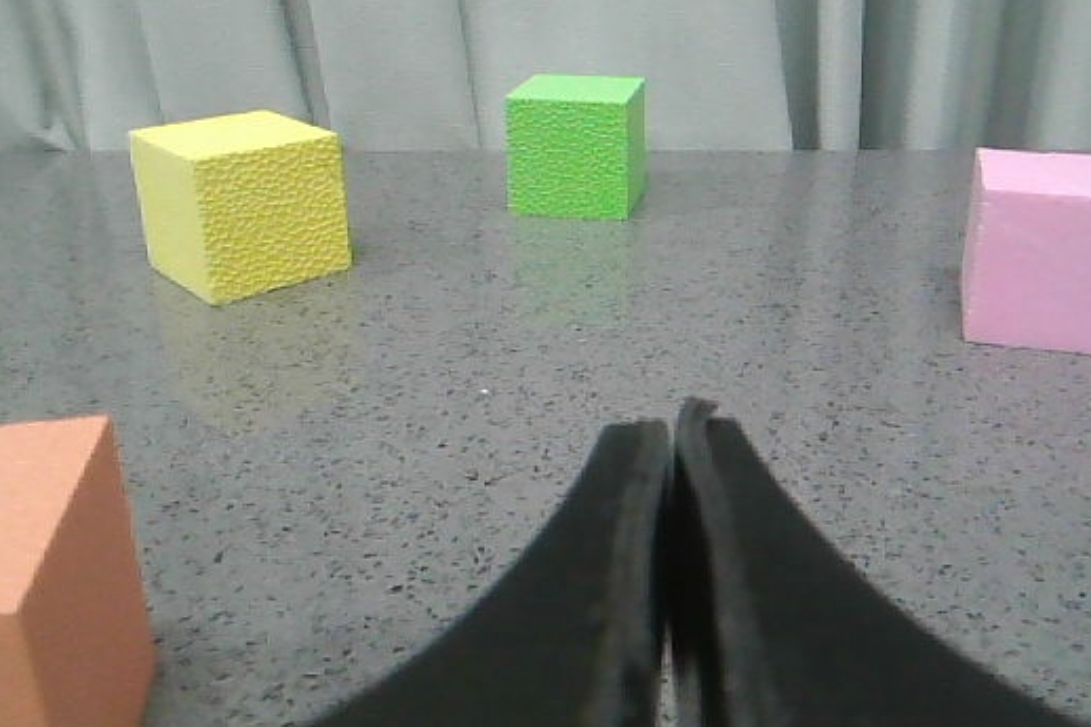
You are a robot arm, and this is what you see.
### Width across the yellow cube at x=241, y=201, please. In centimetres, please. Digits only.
8.5

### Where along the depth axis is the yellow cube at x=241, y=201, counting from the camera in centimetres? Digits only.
40.4

